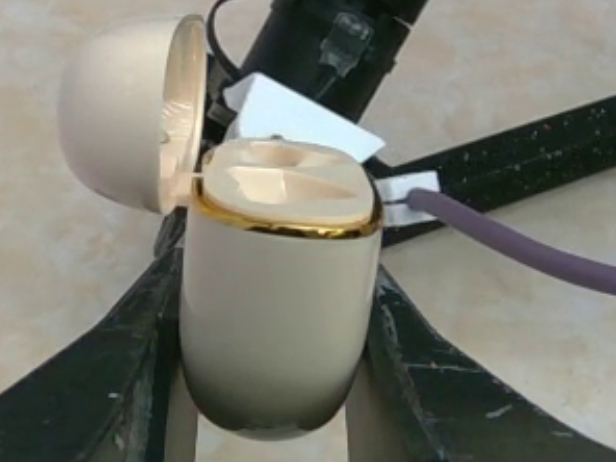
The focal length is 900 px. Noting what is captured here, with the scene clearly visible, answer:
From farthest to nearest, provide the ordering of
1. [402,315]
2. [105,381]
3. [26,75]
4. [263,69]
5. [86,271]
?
[26,75], [86,271], [263,69], [402,315], [105,381]

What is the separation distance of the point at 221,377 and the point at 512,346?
360 millimetres

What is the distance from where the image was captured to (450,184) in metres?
0.47

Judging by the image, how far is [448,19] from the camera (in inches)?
24.44

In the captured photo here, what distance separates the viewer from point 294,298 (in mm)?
97

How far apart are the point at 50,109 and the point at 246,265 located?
477 millimetres

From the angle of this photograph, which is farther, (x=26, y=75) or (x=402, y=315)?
(x=26, y=75)

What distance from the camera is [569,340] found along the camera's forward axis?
0.45 metres

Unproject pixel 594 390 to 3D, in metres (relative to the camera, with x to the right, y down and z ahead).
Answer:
(0.133, 0.073, 0.432)

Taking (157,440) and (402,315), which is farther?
(402,315)

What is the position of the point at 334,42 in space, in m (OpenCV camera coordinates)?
(0.010, -0.076, 0.357)

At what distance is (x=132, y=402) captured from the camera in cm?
8.8

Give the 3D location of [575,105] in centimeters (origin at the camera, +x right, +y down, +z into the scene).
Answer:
(16.7, -8.0, 56.8)

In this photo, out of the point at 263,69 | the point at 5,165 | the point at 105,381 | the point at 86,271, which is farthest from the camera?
the point at 5,165

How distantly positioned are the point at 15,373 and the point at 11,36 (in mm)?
266

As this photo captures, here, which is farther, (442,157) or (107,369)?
(442,157)

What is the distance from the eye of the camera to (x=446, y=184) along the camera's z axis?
0.47 m

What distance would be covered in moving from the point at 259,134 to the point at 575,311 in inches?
9.28

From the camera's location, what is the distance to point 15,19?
23.66 inches

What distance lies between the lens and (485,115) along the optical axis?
55.8 centimetres

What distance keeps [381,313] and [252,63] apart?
0.27m

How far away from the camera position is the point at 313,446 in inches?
15.97

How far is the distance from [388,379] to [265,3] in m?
0.56
